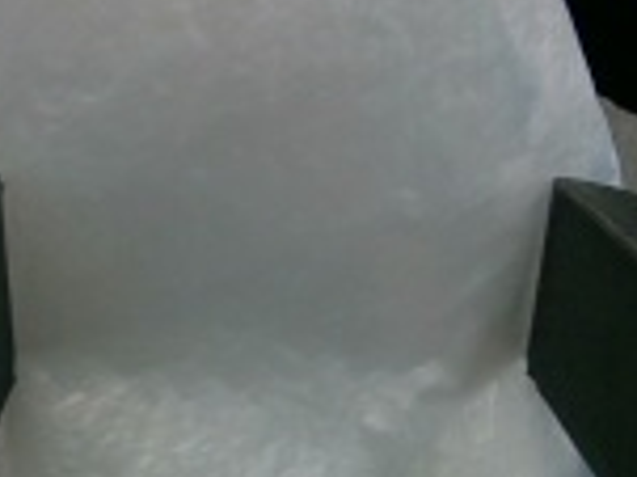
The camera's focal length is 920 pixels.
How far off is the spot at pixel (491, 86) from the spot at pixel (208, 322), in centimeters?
About 4.6 cm.

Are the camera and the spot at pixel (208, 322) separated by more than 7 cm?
Yes.

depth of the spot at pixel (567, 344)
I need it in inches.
About 4.0 in.

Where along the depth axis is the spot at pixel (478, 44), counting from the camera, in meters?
About 0.118 m.

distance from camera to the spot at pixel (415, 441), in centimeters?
About 11.6 cm.

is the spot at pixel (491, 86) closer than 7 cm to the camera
No.

